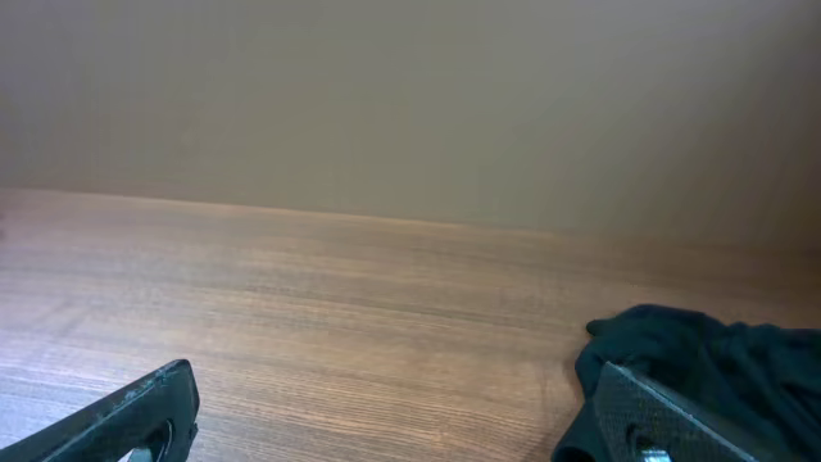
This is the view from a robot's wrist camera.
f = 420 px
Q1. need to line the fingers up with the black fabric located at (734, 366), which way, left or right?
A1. right

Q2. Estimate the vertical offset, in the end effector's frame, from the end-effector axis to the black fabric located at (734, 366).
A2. down by 0.149 m

